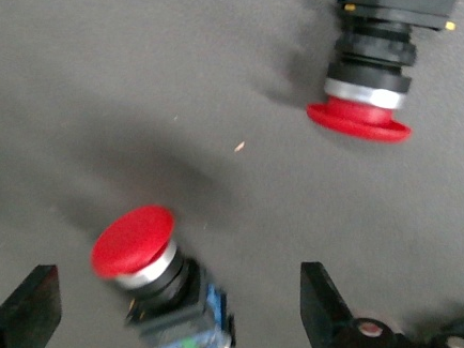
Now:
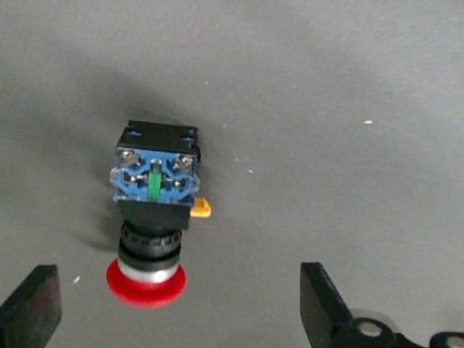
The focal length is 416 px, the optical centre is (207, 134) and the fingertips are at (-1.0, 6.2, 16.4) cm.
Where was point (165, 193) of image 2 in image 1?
out of view
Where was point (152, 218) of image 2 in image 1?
[398, 7]
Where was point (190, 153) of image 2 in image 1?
out of view
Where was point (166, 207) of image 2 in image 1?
out of view
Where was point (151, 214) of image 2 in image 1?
[399, 0]
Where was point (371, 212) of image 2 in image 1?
out of view
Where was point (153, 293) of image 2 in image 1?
[374, 124]
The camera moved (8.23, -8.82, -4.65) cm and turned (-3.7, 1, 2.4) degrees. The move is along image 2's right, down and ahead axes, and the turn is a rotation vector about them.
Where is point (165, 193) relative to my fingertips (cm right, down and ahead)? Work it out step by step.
In image 1: out of view, so can't triangulate
Estimated depth ≈ 17.4 cm
Right of the camera = (x - centre x) · depth / focal length = (165 - 207) · 17.4 / 416 = -1.8 cm
Down from the camera = (y - centre y) · depth / focal length = (193 - 134) · 17.4 / 416 = 2.5 cm
Offset = (right, down, depth) - fingertips = (-1.8, 2.5, 17.4) - (-1.0, 6.2, 16.4) = (-0.8, -3.7, 1.0) cm
Between the fingers? no
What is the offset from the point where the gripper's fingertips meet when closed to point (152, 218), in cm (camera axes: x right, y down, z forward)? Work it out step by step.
In image 1: (398, 7)
Lens distortion: small
Without the rotation = (398, 7) rotated by (3.7, -1, -2.4) degrees = (387, -30)
Parallax in y = -30 - 218 = -248 px
Pixels from centre = -30 - 134 = -164 px
Depth = (focal length · move down - pixels from centre · move ahead) / parallax = (416 · (-8.82) - (-164) · (-4.65)) / (-248) = (-3669.12 - 762.6) / (-248) = -4431.72 / (-248) = 17.9 cm
Right of the camera = (x - centre x) · depth / focal length = (152 - 207) · 17.9 / 416 = -2.4 cm
Down from the camera = (y - centre y) · depth / focal length = (218 - 134) · 17.9 / 416 = 3.6 cm
Offset = (right, down, depth) - fingertips = (-2.4, 3.6, 17.9) - (-1.0, 6.2, 16.4) = (-1.4, -2.6, 1.5) cm
Between the fingers? no
